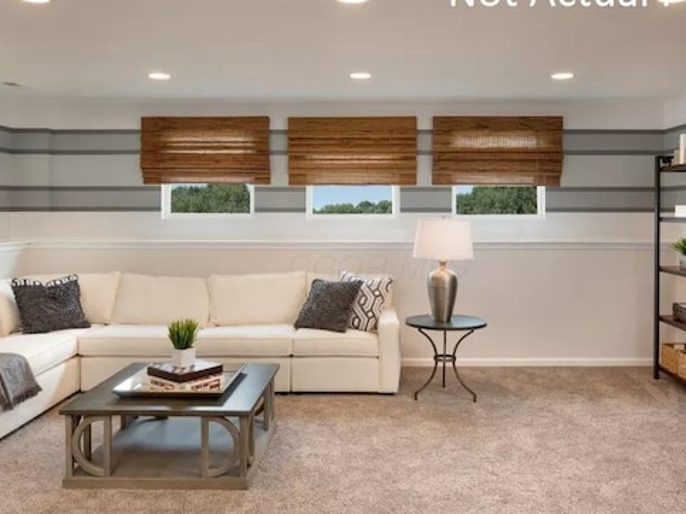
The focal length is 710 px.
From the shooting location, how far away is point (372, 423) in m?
4.29

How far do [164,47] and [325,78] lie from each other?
1.23 metres

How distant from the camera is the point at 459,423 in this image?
426cm

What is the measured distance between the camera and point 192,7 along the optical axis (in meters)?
3.26

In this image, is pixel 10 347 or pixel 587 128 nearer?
pixel 10 347

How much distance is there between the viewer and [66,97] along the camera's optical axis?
582 centimetres

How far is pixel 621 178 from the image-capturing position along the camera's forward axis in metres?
5.86

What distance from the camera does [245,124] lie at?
19.5ft

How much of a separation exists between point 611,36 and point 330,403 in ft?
9.27

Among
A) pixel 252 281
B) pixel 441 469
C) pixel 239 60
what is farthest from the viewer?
pixel 252 281

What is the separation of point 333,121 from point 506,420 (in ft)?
9.42

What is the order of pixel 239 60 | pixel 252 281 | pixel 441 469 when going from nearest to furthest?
pixel 441 469, pixel 239 60, pixel 252 281

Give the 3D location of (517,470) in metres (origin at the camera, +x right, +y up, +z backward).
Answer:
(0.87, -1.06, -3.46)

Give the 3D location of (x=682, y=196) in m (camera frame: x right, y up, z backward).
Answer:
(2.73, 0.49, -5.57)

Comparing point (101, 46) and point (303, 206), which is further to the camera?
point (303, 206)

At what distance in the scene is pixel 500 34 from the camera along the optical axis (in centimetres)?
363

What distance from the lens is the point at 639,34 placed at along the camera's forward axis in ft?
11.7

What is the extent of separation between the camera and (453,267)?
5.88 metres

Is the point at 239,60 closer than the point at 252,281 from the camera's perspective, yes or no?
Yes

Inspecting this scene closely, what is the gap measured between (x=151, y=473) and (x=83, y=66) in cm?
263

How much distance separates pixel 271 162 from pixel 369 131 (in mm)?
870

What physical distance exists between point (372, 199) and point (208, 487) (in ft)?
10.9

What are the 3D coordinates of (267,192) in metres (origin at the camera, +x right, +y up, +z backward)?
(-0.64, 0.55, -6.05)
